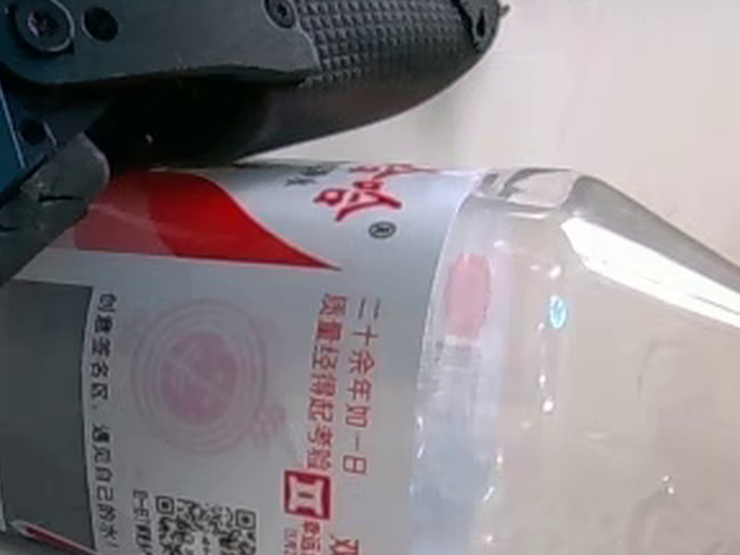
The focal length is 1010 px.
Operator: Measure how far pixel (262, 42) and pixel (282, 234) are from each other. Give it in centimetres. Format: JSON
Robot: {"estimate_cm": 1.8}
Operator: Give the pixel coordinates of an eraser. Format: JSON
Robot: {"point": null}
